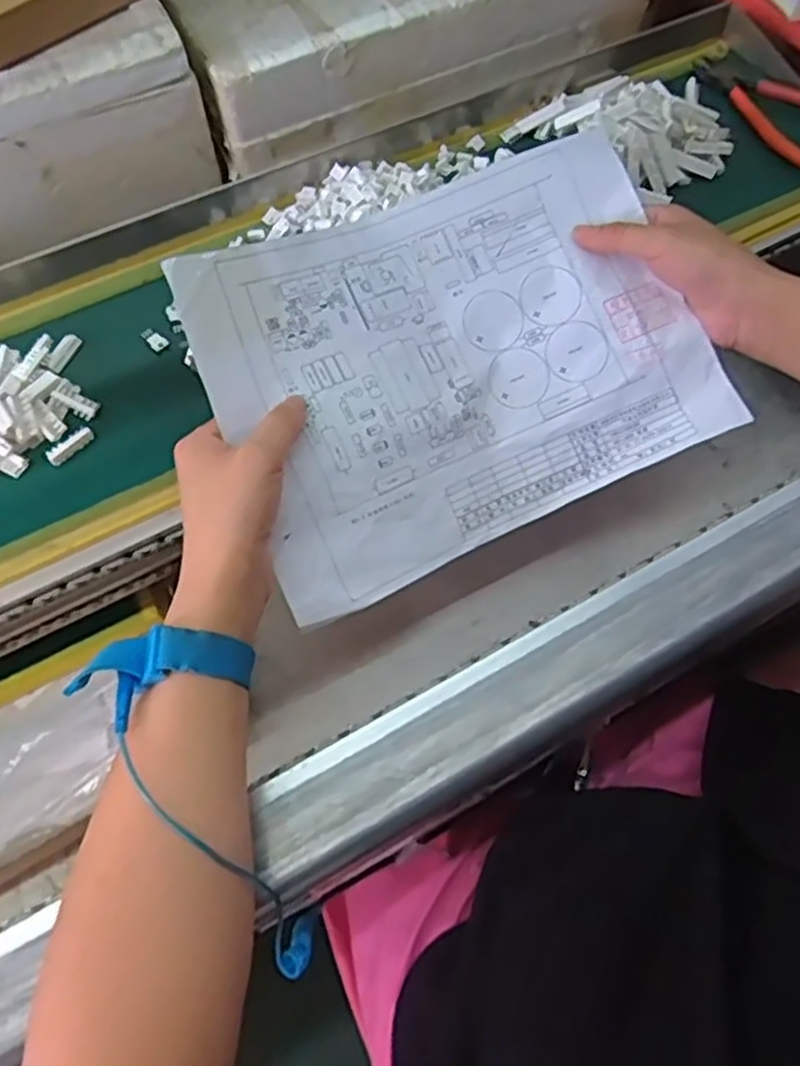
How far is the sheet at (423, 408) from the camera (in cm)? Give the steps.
Opposite edges: (277, 582), (742, 400)
Actual size ≈ 28.9 cm
Apparent size = √((742 - 277)² + (582 - 400)²) = 499 px
Focal length ≈ 760 px
Depth = focal length × actual size / apparent size = 760 × 28.9 / 499 = 44.0 cm
